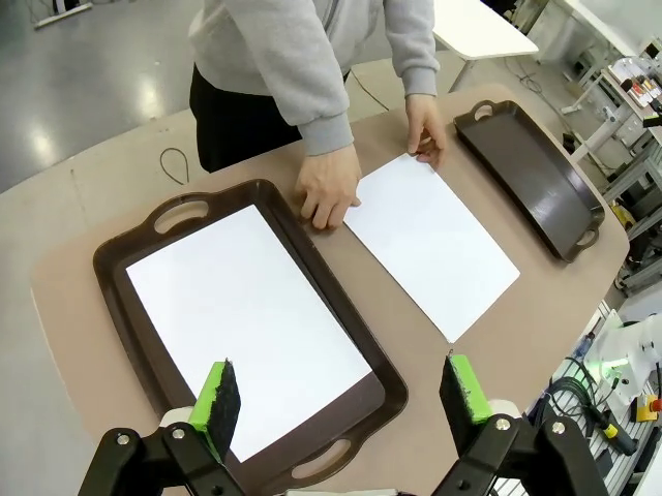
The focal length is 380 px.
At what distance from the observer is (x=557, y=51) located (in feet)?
9.941

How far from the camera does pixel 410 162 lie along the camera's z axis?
0.675m

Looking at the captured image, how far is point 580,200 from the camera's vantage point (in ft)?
2.522

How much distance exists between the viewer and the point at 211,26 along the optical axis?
534 mm

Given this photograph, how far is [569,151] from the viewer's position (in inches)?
96.15

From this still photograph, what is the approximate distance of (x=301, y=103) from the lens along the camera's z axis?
46.0 centimetres

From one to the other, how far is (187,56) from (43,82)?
966 millimetres

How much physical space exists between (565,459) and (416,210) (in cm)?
57.8

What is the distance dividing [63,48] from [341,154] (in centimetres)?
257.8

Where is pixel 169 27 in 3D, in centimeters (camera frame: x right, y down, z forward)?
(-110.3, -154.3, 209.6)

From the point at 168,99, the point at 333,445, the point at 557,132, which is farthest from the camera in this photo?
the point at 557,132

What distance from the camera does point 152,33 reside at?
203.4cm

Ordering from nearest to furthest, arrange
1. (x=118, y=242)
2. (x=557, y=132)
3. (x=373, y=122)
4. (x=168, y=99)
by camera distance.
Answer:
(x=118, y=242) < (x=373, y=122) < (x=168, y=99) < (x=557, y=132)

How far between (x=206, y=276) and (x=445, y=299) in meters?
0.359

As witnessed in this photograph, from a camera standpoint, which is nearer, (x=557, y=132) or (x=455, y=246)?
(x=455, y=246)

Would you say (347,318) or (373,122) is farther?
(373,122)

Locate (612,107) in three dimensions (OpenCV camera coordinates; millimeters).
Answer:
(3193, -1598, 3095)

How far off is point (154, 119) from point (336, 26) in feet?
4.864

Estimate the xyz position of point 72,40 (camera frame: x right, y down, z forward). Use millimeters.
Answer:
(-1786, -1465, 1864)

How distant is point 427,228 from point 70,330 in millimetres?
572

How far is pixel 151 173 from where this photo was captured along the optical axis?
5.094 feet

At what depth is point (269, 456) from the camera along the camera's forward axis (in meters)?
0.405

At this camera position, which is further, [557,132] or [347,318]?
[557,132]
